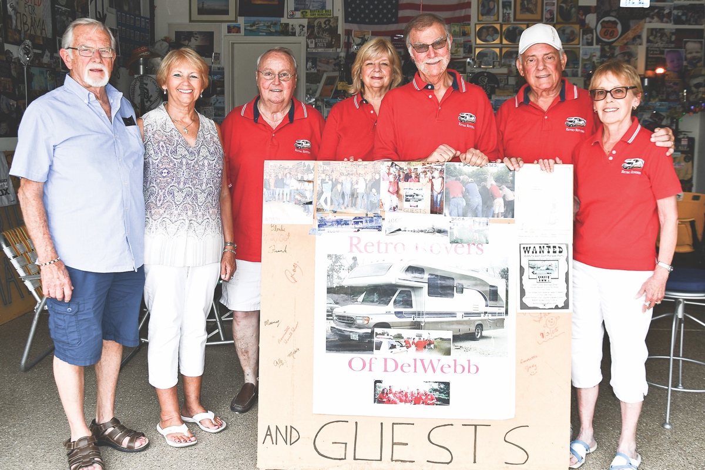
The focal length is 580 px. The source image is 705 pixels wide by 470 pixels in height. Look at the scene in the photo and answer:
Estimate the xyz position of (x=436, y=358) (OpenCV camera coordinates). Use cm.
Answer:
(33, 48, 225)

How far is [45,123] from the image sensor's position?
219cm

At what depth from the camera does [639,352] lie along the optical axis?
2.34m

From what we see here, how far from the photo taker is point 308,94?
23.0ft

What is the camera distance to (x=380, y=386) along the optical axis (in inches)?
88.9

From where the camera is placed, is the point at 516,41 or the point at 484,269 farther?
the point at 516,41

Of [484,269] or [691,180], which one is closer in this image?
[484,269]

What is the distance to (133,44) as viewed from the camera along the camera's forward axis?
6668 millimetres

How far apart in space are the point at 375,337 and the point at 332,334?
0.17 meters

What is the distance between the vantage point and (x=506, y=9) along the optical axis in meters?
6.83

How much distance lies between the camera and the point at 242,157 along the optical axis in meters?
2.92

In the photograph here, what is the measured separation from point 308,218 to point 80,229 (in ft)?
2.92

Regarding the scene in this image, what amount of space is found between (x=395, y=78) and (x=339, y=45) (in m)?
4.14

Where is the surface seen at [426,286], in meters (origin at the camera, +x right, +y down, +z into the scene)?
(0.29, 0.20, 2.24)

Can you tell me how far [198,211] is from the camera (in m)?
2.54

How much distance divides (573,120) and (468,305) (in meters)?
1.11

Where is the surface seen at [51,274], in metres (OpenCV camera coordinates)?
(-1.14, 0.15, 2.21)

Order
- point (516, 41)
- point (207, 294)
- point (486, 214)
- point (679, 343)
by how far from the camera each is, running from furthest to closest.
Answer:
point (516, 41), point (679, 343), point (207, 294), point (486, 214)

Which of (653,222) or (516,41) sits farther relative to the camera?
(516,41)

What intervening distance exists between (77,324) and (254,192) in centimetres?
102

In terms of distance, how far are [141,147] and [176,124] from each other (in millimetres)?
199

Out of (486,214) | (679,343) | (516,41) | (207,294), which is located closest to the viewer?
(486,214)

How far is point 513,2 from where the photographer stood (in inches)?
269
